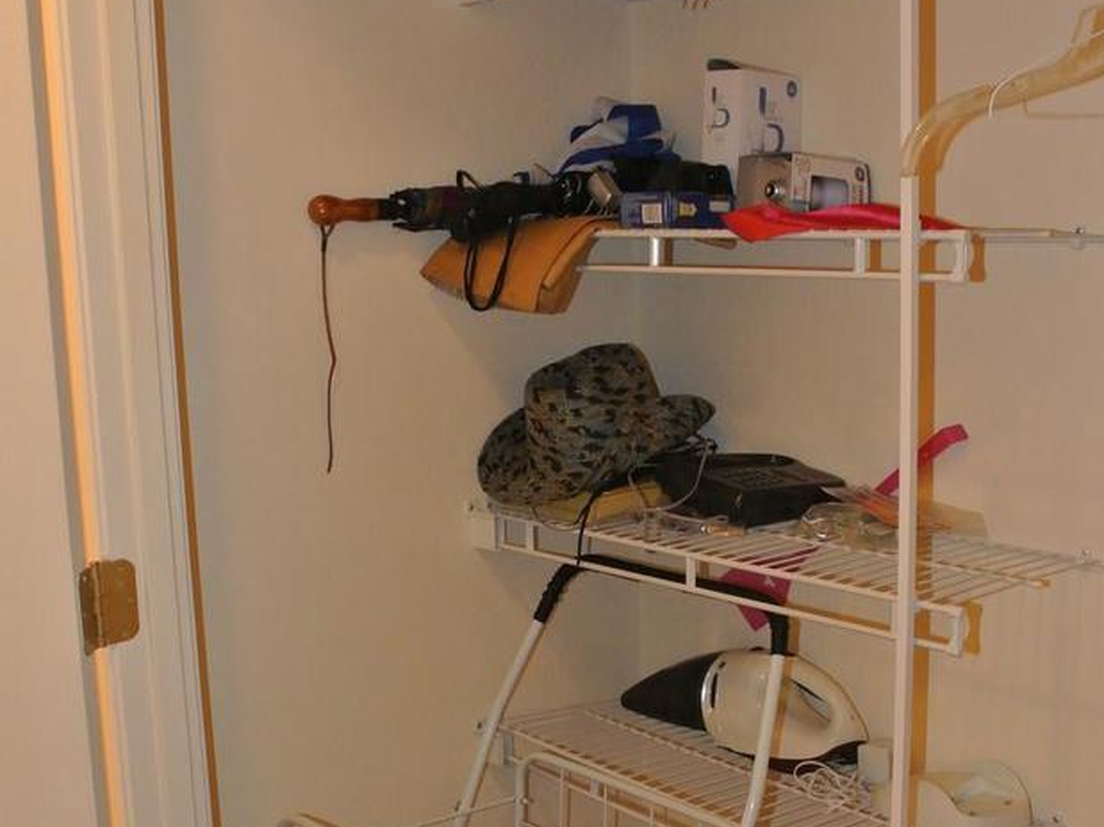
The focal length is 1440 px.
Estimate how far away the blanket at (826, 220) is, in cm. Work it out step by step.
Edge pixels: (731, 234), (953, 223)
Physical size ~ 24.1 cm
Size in the image = sqrt((953 - 731)**2 + (234 - 223)**2) = 222 px
Depth = focal length * physical size / size in the image = 1440 * 24.1 / 222 = 156.3 cm
